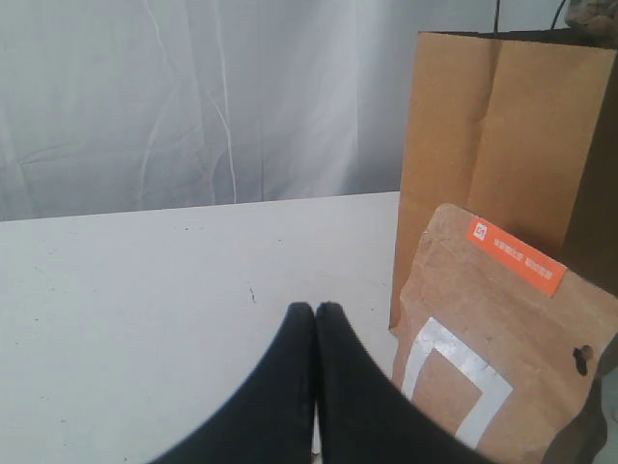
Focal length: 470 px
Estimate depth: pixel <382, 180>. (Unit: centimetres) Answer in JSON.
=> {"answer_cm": 85.8}
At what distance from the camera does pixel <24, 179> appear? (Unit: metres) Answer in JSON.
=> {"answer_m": 0.755}
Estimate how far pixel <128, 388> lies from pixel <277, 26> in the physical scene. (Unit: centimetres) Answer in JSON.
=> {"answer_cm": 55.7}
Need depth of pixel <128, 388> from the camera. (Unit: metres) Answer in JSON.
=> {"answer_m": 0.383}
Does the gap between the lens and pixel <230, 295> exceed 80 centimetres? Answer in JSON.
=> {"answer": false}
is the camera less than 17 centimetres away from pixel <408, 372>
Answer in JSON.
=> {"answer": false}
